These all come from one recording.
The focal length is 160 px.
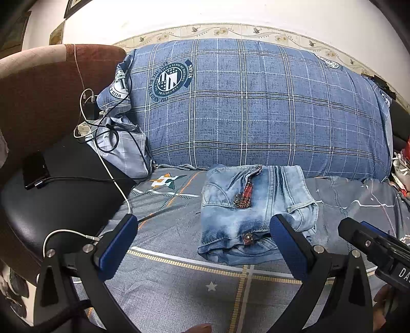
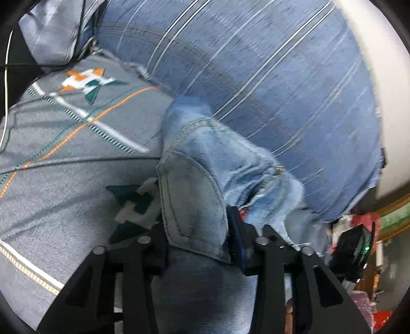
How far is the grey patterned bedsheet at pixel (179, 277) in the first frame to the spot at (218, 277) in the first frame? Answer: A string stretched from the grey patterned bedsheet at pixel (179, 277) in the first frame to the spot at (218, 277) in the first frame would measure 5.9 cm.
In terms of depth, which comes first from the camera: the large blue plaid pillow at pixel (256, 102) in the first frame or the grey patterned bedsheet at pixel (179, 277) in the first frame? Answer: Comparing the large blue plaid pillow at pixel (256, 102) in the first frame with the grey patterned bedsheet at pixel (179, 277) in the first frame, the nearer to the camera is the grey patterned bedsheet.
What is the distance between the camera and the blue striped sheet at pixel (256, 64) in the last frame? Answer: The blue striped sheet at pixel (256, 64) in the last frame is at a depth of 20.4 cm.
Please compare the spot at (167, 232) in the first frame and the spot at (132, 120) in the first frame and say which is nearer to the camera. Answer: Of the spot at (167, 232) in the first frame and the spot at (132, 120) in the first frame, the one in front from the camera's view is the spot at (167, 232) in the first frame.
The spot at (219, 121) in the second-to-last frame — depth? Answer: The spot at (219, 121) in the second-to-last frame appears at a camera distance of 43.9 cm.
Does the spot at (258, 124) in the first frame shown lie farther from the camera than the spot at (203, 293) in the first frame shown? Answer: yes
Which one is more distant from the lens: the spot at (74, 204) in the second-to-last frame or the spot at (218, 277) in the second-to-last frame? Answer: Between the spot at (74, 204) in the second-to-last frame and the spot at (218, 277) in the second-to-last frame, the object deeper in the scene is the spot at (74, 204) in the second-to-last frame.
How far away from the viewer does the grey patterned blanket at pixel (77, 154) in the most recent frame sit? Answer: The distance from the camera to the grey patterned blanket at pixel (77, 154) in the most recent frame is 11.9 cm.
